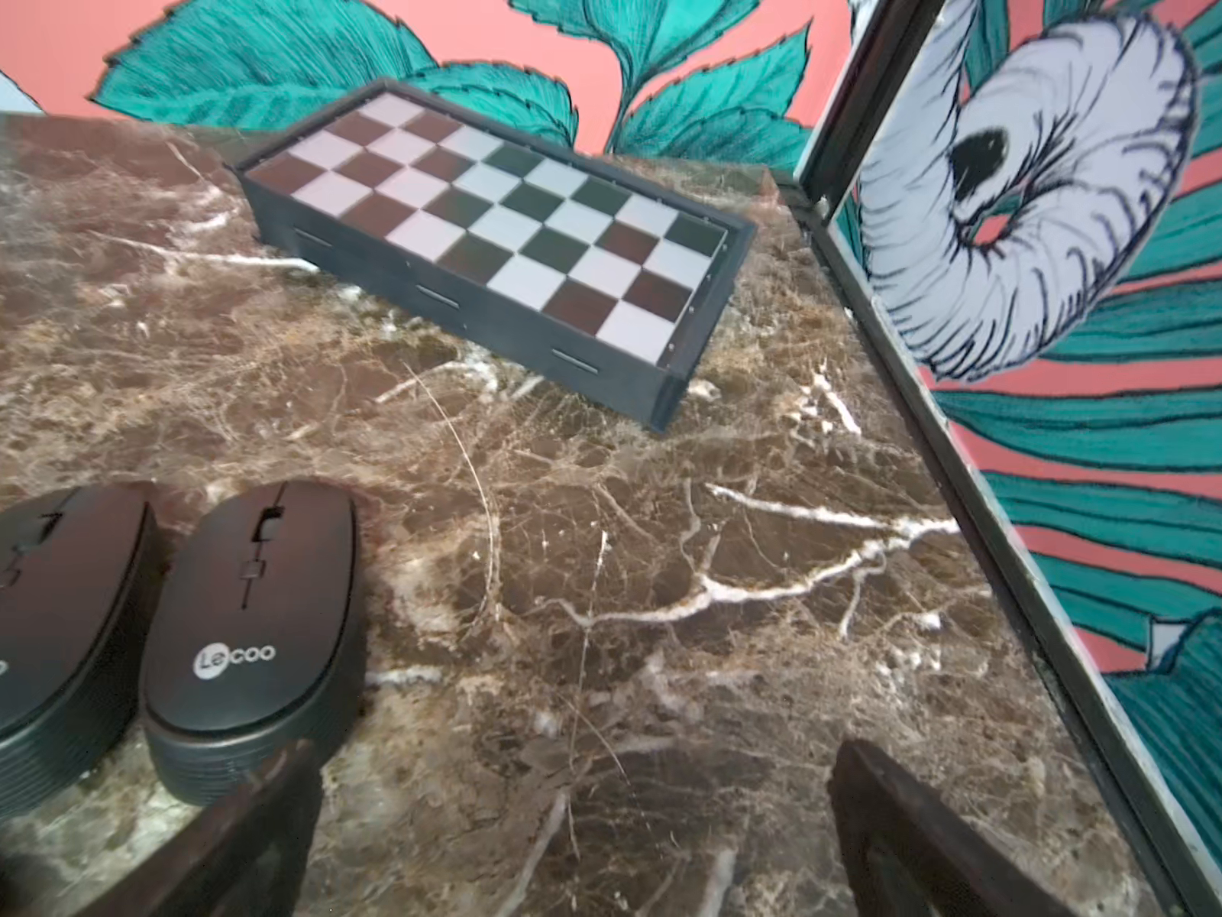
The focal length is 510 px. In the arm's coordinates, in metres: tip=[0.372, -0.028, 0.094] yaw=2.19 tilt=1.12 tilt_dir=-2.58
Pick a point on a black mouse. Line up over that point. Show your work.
Black mouse: at (255, 641)
Where the gripper would land: (545, 816)
Error right in the image ≈ -0.089 m
Error up in the image ≈ 0.037 m
Image right, in the arm's axes = (cos(yaw), sin(yaw)) = (cos(2.19), sin(2.19)) = (-0.580, 0.814)
Image up, in the arm's axes = (-sin(yaw), cos(yaw)) = (-0.814, -0.580)
Move = error right · image right + error up · image up = -0.089 · (-0.580, 0.814) + 0.037 · (-0.814, -0.580) = (0.022, -0.094) m
New position = tip + move = (0.372, -0.028) + (0.022, -0.094) = (0.394, -0.122) m
Distance to move = √(0.022² + (-0.094)²) = 0.097 m
Lined up already (within 0.02 m)? 0.097 ≥ 0.02, so no
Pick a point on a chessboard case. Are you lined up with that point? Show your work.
Chessboard case: at (637, 387)
Where the gripper would land: (545, 816)
Error right in the image ≈ 0.033 m
Error up in the image ≈ 0.150 m
Image right, in the arm's axes = (cos(yaw), sin(yaw)) = (cos(2.19), sin(2.19)) = (-0.580, 0.814)
Image up, in the arm's axes = (-sin(yaw), cos(yaw)) = (-0.814, -0.580)
Move = error right · image right + error up · image up = 0.033 · (-0.580, 0.814) + 0.150 · (-0.814, -0.580) = (-0.141, -0.060) m
New position = tip + move = (0.372, -0.028) + (-0.141, -0.060) = (0.231, -0.088) m
Distance to move = √((-0.141)² + (-0.060)²) = 0.153 m
Lined up (within 0.02 m)? 0.153 ≥ 0.02, so no
